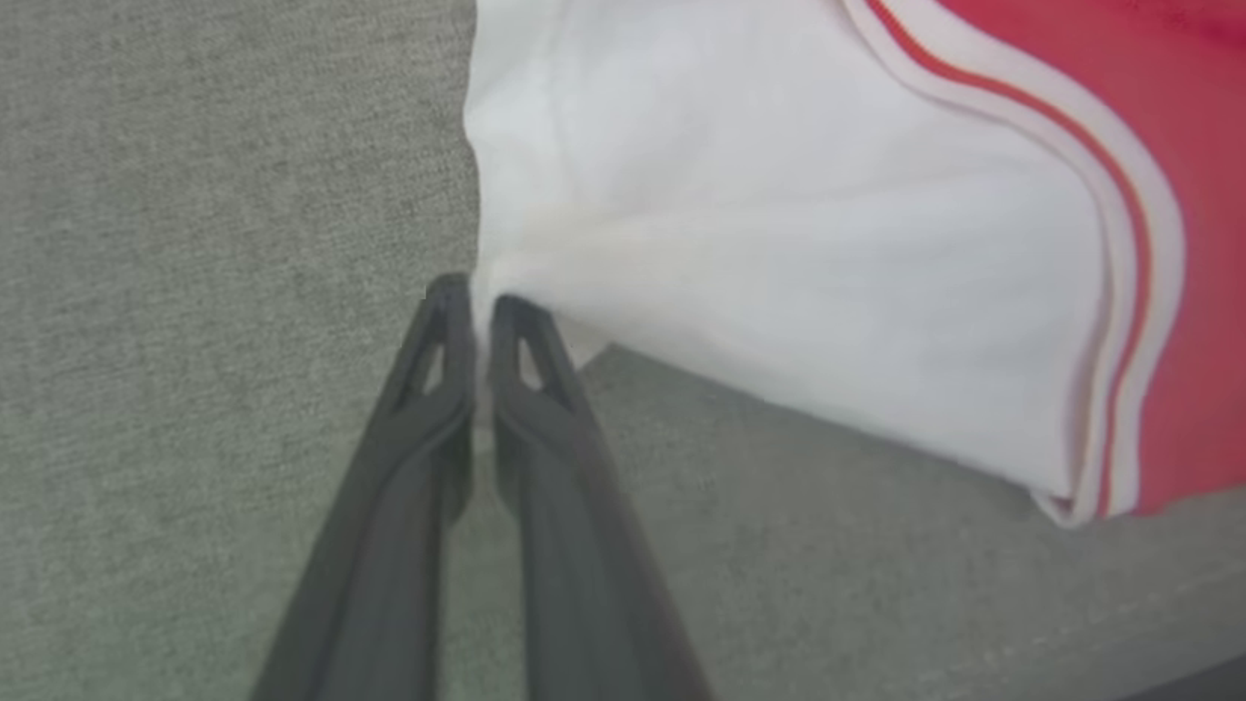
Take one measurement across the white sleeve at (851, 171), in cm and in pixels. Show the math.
True size ≈ 11.6 cm
Edge pixels: (471, 57), (1105, 247)
Apparent size = √((1105 − 471)² + (247 − 57)²) = 662 px
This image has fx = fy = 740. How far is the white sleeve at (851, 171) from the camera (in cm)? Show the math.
Depth = focal length × true size / apparent size = 740 × 11.6 / 662 = 13.0 cm
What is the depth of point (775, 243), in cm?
12.4
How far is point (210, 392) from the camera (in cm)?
13.3
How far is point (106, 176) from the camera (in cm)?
14.5
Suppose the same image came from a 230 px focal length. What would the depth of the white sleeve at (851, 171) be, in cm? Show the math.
Depth = focal length × true size / apparent size = 230 × 11.6 / 662 = 4.0 cm
